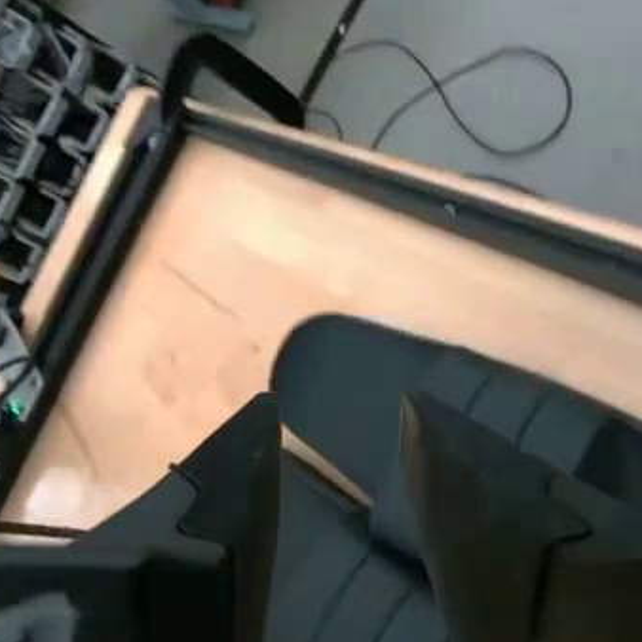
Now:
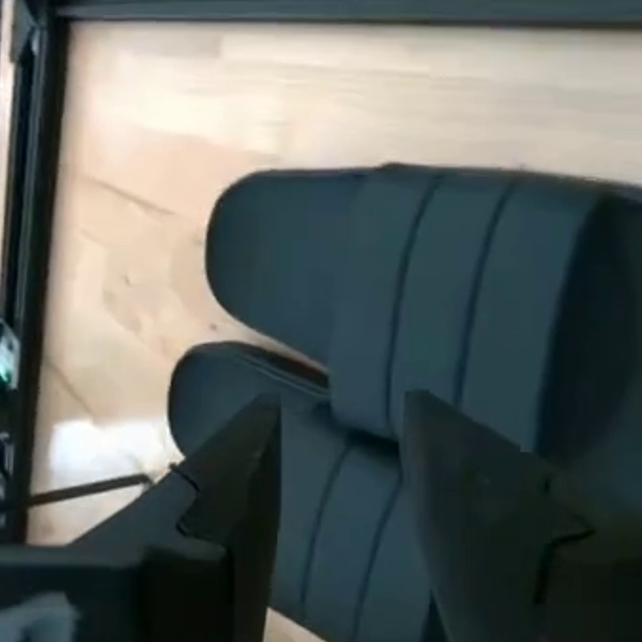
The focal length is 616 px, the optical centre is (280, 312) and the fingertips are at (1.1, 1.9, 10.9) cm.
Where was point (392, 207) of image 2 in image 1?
[458, 382]
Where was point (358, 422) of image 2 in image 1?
[388, 534]
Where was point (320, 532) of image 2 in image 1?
[329, 617]
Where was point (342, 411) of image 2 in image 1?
[374, 528]
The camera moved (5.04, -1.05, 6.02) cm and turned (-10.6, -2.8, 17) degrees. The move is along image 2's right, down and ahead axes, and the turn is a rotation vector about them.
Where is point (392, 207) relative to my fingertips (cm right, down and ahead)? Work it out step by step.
In image 1: (458, 382)
Lens distortion: small
Corrected for the turn = (458, 382) rotated by (10.6, 2.8, -17) degrees = (488, 209)
Shift in x = 488 − 392 = 96 px
Pixels from centre = 488 − 280 = 208 px
Depth = (focal length × move right − pixels from centre × move ahead) ÷ shift = (616 × 5.04 − 208 × 6.02) ÷ 96 = (3104.64 − 1252.16) ÷ 96 = 1852.48 ÷ 96 = 19.3 cm
Right of the camera = (x − centre x) × depth ÷ focal length = (392 − 280) × 19.3 ÷ 616 = 3.5 cm
Down from the camera = (y − centre y) × depth ÷ focal length = (207 − 312) × 19.3 ÷ 616 = -3.3 cm
From the fingertips = (right, down, depth) − fingertips = (3.5, -3.3, 19.3) − (1.1, 1.9, 10.9) = (2.4, -5.2, 8.4) cm
If I closed now, would that point be between the fingertips? no
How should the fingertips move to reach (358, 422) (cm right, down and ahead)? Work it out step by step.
In image 1: (388, 534)
Lens distortion: small
Corrected for the turn = (388, 534) rotated by (10.6, 2.8, -17) degrees = (456, 372)
Shift in x = 456 − 358 = 98 px
Pixels from centre = 456 − 280 = 176 px
Depth = (focal length × move right − pixels from centre × move ahead) ÷ shift = (616 × 5.04 − 176 × 6.02) ÷ 98 = (3104.64 − 1059.52) ÷ 98 = 2045.12 ÷ 98 = 20.9 cm
Right of the camera = (x − centre x) × depth ÷ focal length = (358 − 280) × 20.9 ÷ 616 = 2.6 cm
Down from the camera = (y − centre y) × depth ÷ focal length = (422 − 312) × 20.9 ÷ 616 = 3.7 cm
From the fingertips = (right, down, depth) − fingertips = (2.6, 3.7, 20.9) − (1.1, 1.9, 10.9) = (1.5, 1.8, 10.0) cm
If I closed now, would that point be between the fingertips? no
